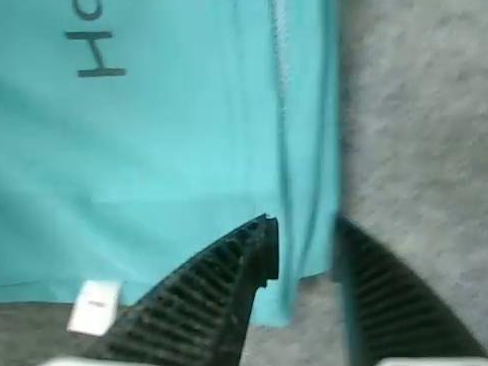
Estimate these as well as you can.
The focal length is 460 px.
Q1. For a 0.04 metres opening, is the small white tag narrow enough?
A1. Yes

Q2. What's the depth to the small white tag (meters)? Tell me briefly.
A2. Approximately 0.192 metres.

